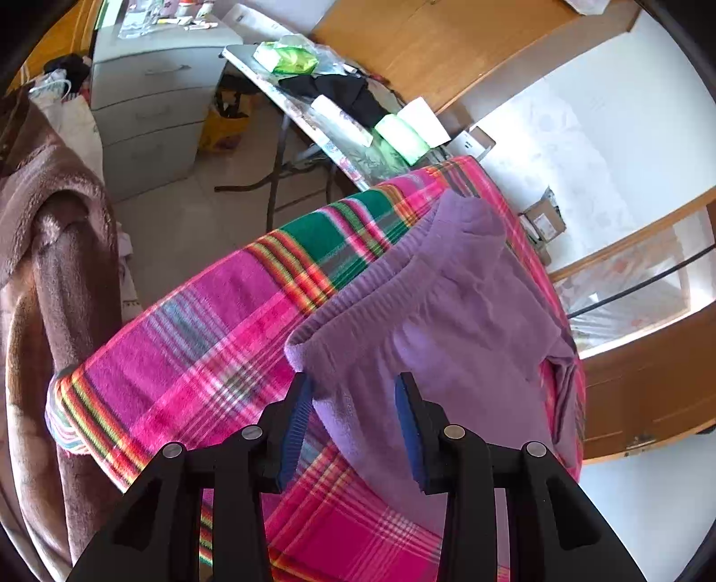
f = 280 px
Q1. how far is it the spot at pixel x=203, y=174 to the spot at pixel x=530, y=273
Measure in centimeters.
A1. Approximately 111.1 centimetres.

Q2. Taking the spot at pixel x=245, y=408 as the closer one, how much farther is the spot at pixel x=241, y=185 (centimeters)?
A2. Approximately 82.6 centimetres.

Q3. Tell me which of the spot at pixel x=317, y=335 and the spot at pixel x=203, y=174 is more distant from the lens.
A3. The spot at pixel x=203, y=174.

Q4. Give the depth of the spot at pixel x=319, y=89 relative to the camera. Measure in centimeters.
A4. Approximately 45.1 centimetres.

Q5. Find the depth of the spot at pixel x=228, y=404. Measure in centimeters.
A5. Approximately 11.6 centimetres.

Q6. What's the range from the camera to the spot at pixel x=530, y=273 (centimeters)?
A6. Approximately 48.0 centimetres.

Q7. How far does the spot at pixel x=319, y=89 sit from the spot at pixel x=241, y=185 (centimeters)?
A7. Approximately 62.1 centimetres.

